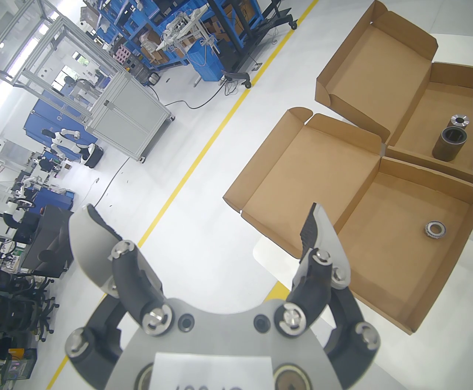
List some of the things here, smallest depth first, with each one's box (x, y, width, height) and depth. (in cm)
- open cardboard box: [224, 107, 249, 226]; 37.8 cm
- blue plastic bin: [187, 40, 36, 41]; 232.6 cm
- black desk: [20, 205, 53, 73]; 255.5 cm
- blue storage rack: [97, 0, 168, 70]; 290.0 cm
- open cardboard box: [140, 25, 29, 40]; 395.6 cm

